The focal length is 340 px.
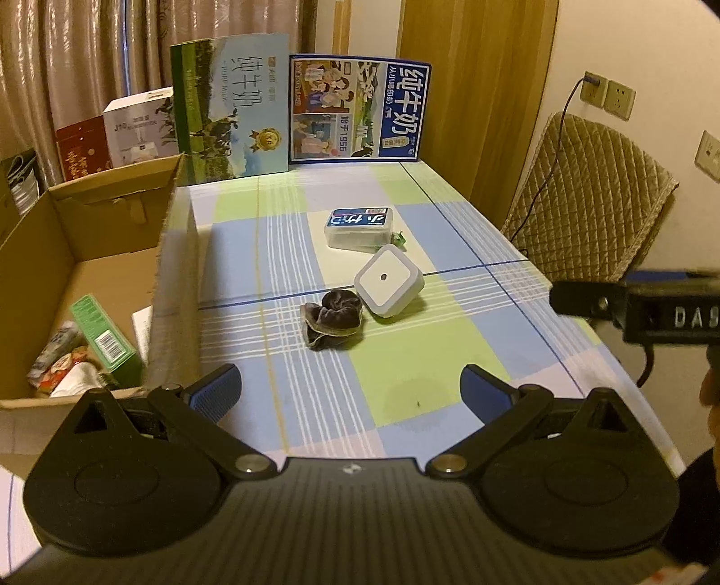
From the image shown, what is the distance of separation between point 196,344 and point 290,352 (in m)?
0.092

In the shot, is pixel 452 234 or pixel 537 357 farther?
pixel 452 234

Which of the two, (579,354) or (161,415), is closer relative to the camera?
(161,415)

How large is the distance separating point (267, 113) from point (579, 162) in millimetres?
762

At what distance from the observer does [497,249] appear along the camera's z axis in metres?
0.477

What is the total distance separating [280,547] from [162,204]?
1.454ft

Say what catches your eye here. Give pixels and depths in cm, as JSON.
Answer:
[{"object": "white square night light", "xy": [389, 282], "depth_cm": 34.7}, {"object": "padded chair", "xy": [594, 194], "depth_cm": 65.9}, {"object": "green carton", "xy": [108, 342], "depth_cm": 22.9}, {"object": "dark velvet scrunchie", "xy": [333, 317], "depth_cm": 30.5}, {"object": "checked tablecloth", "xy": [441, 360], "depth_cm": 32.1}, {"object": "open cardboard box", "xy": [113, 252], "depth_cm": 39.3}]

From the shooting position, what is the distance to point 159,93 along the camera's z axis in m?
0.446

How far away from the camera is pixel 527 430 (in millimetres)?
70

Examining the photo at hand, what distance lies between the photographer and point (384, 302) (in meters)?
0.342

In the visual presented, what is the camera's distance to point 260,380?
0.290 metres

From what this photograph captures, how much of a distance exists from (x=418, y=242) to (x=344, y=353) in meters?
0.222

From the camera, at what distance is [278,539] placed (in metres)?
0.040

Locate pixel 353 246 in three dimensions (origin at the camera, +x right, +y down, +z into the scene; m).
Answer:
(0.002, -0.051, 0.439)

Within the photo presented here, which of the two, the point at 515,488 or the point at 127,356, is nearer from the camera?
the point at 515,488

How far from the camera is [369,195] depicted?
22.27 inches

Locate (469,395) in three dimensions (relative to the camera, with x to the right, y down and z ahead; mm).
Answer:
(47, 44, 125)

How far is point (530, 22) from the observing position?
609mm
